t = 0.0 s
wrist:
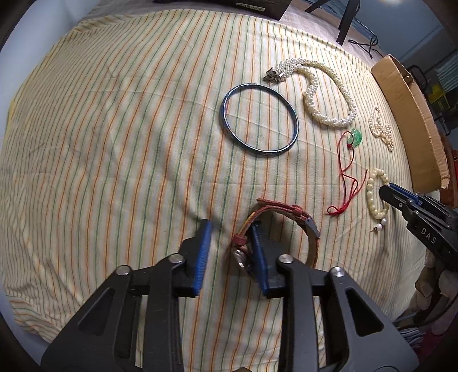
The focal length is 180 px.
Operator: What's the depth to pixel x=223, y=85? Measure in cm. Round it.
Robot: 14
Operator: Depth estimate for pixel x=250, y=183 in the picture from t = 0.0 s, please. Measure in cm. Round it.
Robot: 13
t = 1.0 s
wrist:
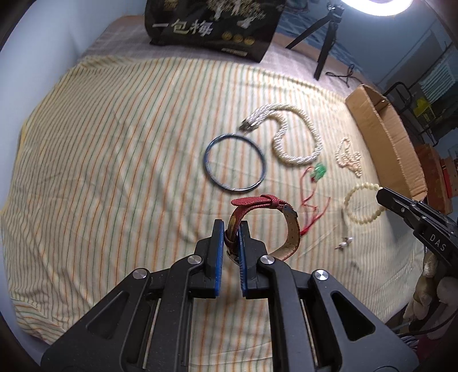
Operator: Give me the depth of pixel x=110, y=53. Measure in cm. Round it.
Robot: 22
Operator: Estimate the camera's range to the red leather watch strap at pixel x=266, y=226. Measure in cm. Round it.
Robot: 18
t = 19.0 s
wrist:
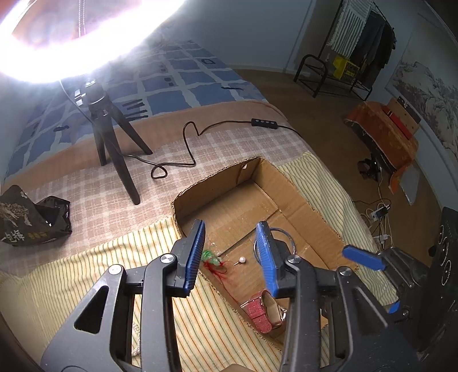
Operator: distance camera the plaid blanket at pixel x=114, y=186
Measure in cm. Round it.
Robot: 27
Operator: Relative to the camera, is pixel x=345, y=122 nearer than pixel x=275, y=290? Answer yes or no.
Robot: No.
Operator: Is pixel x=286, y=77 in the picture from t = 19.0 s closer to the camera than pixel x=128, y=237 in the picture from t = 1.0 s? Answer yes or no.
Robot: No.
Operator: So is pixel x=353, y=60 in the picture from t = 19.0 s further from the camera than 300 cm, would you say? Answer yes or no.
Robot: No.
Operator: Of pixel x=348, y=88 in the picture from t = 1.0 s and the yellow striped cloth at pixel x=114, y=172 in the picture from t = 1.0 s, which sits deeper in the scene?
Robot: pixel x=348, y=88 in the picture from t = 1.0 s
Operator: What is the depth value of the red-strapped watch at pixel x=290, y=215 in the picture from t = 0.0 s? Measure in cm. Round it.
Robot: 11
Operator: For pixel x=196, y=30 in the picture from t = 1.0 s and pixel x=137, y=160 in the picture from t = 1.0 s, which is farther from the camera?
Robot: pixel x=196, y=30 in the picture from t = 1.0 s
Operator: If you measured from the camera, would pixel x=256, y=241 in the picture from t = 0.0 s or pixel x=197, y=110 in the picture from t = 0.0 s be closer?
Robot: pixel x=256, y=241 in the picture from t = 0.0 s
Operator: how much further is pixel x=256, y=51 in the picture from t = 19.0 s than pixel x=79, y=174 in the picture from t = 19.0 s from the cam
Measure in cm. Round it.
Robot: 114
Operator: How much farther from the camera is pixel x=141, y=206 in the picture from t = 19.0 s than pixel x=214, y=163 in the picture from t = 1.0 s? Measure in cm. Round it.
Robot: 8
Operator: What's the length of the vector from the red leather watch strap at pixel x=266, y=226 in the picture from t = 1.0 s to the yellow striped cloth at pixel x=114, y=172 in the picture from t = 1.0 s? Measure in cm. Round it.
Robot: 17
